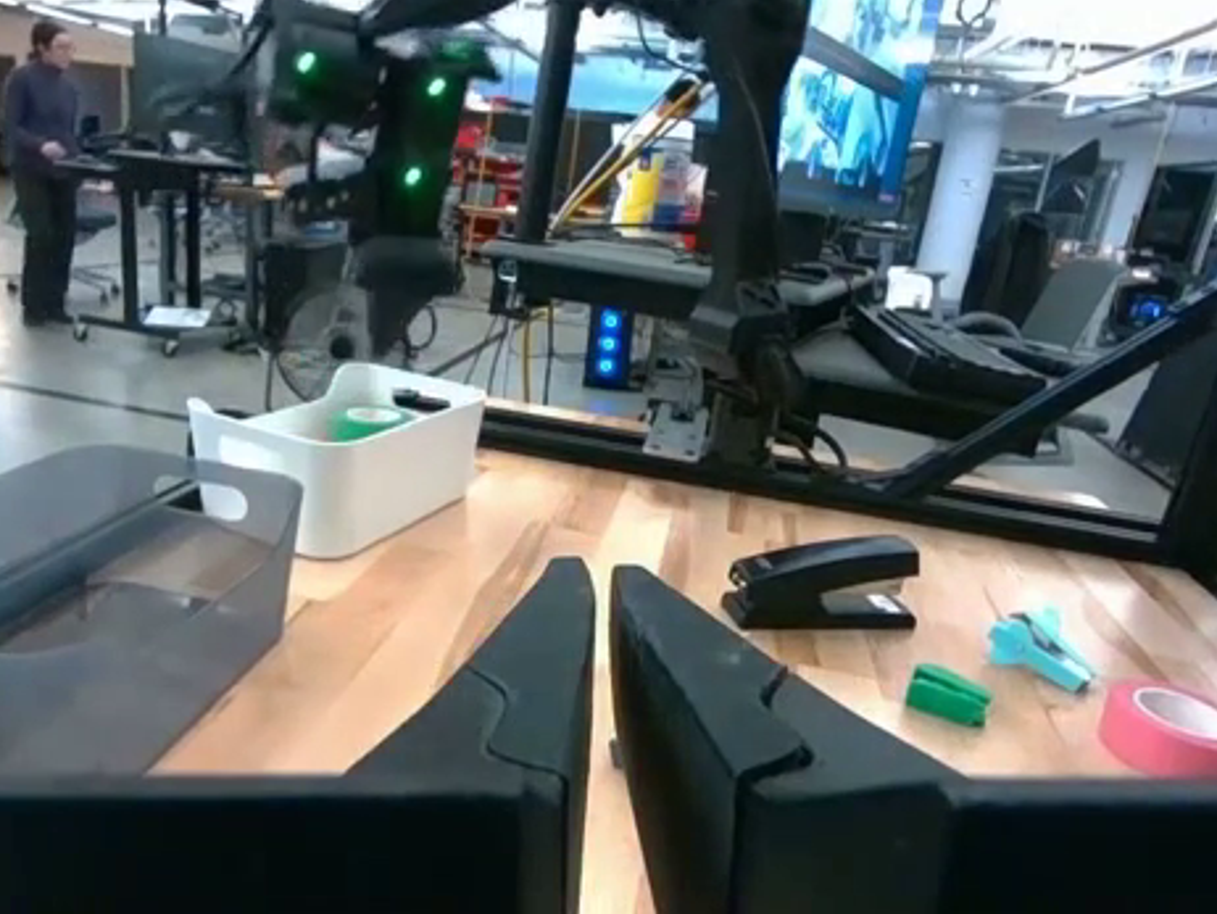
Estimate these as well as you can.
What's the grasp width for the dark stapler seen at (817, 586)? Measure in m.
About 0.055 meters, judging by the image.
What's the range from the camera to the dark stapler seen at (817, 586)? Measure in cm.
52.9 centimeters, roughly.
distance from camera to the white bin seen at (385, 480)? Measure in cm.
59.5 centimeters or so.
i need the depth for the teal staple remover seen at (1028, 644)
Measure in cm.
Close to 51.9 centimeters.
